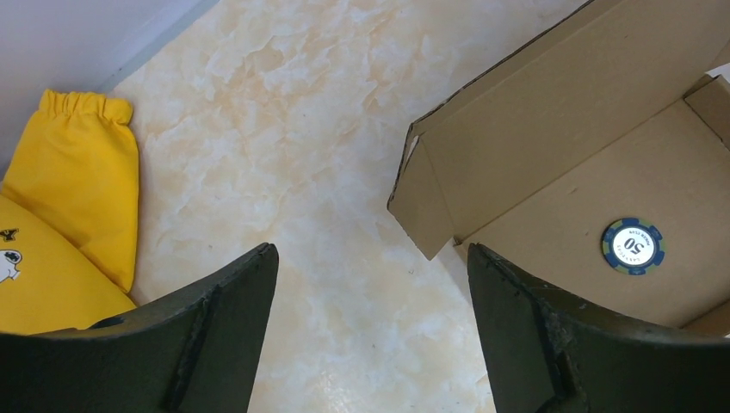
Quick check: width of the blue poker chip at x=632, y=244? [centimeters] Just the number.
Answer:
4.1
